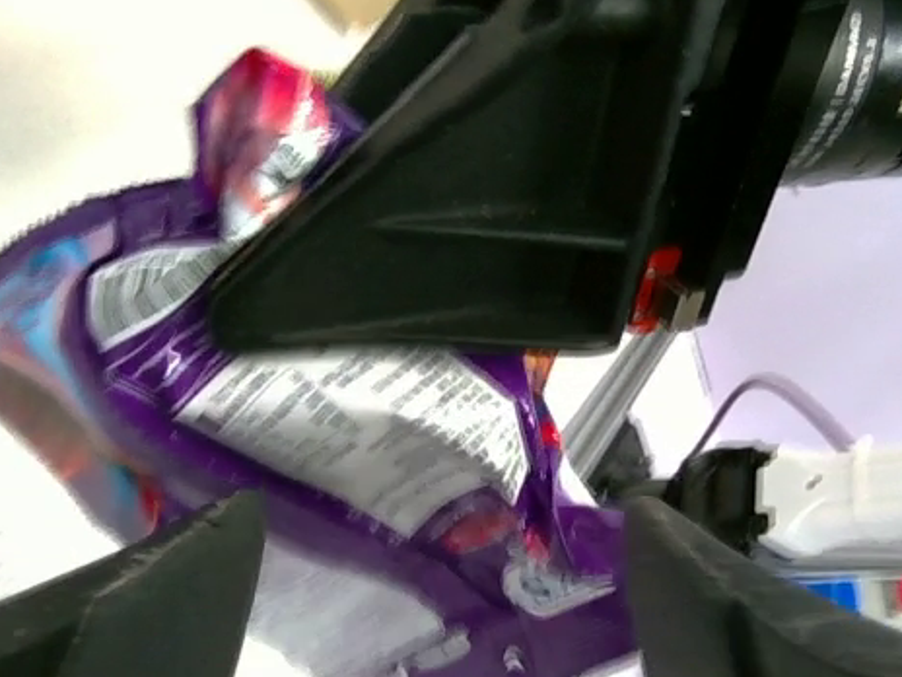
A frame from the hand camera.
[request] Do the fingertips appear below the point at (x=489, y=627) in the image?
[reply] no
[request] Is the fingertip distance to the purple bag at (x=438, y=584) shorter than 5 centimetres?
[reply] yes
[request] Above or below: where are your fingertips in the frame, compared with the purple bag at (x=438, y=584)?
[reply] above
